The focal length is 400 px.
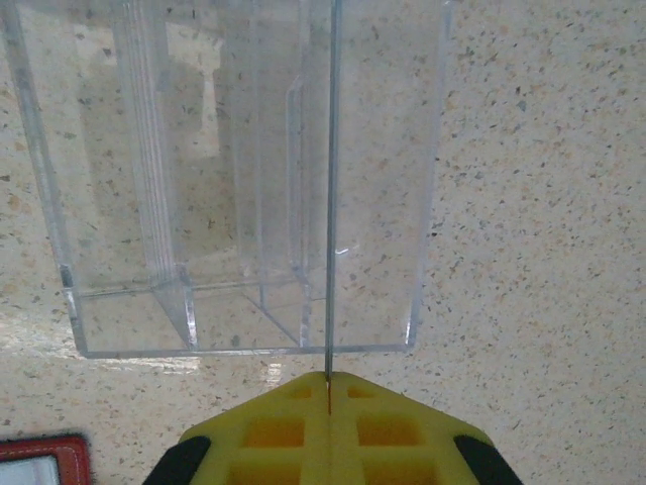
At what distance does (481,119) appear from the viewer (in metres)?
0.17

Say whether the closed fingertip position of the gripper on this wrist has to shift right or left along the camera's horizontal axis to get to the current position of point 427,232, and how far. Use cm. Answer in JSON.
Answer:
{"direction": "right", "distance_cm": 4.7}

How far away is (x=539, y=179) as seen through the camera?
0.627 feet

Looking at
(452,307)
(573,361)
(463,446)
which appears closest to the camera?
(463,446)

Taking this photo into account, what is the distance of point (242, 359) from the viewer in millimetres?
183

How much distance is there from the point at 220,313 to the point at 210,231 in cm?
3.8

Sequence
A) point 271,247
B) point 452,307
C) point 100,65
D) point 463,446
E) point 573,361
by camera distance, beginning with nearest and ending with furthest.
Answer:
point 463,446
point 100,65
point 271,247
point 452,307
point 573,361

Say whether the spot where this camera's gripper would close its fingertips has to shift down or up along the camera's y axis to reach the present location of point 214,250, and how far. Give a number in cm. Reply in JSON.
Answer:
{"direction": "up", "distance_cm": 3.3}

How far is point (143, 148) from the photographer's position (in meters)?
0.14

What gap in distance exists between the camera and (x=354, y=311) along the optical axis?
18.9 centimetres

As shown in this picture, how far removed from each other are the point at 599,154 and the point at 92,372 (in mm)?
258

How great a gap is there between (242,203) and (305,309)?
5.7 centimetres

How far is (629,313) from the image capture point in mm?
241

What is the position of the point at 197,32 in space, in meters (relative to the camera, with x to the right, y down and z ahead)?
(-0.044, -0.074, 0.135)

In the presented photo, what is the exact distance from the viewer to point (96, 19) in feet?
0.42

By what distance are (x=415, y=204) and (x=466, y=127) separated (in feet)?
0.13

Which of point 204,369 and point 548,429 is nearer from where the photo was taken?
point 204,369

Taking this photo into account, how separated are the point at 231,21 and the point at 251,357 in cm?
13.8

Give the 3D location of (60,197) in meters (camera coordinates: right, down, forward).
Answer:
(-0.095, -0.018, 0.141)

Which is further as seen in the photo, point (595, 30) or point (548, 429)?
point (548, 429)

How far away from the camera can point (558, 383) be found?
247mm

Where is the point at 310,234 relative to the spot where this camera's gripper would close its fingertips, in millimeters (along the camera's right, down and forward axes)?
(-7, -40, 77)

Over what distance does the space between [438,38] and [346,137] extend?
5.3 centimetres

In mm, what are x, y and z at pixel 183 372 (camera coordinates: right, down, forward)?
(-64, 57, 177)

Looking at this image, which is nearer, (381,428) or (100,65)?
(381,428)

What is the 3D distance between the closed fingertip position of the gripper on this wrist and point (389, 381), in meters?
0.13

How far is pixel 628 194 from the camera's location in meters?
0.21
